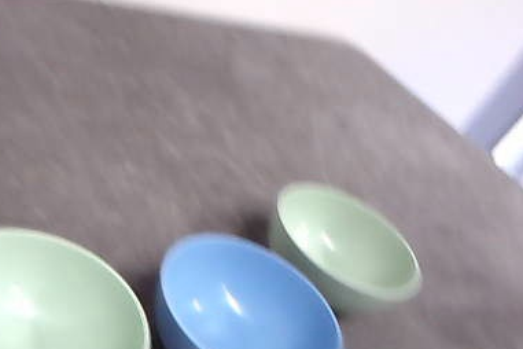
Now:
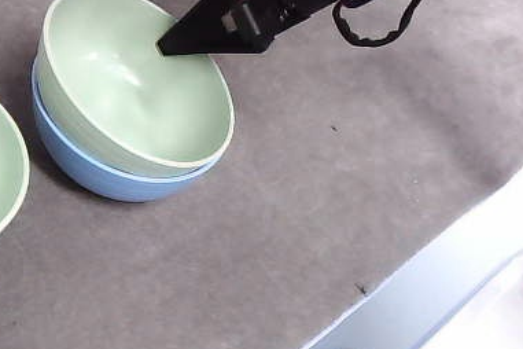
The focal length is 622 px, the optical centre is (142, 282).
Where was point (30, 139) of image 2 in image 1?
hidden
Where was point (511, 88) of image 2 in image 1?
out of view
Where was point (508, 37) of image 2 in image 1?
out of view
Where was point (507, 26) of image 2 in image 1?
out of view
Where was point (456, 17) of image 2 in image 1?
out of view
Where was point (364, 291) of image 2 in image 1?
out of view
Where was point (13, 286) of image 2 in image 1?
out of view
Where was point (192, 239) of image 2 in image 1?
out of view
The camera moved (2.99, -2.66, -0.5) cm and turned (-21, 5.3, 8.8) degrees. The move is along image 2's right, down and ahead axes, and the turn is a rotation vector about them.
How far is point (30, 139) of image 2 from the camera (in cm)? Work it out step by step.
Same point in image 1: hidden, so can't triangulate
Estimated depth ≈ 43.8 cm
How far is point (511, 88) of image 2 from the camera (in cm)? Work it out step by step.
Same point in image 1: out of view, so can't triangulate
Estimated depth ≈ 69.9 cm
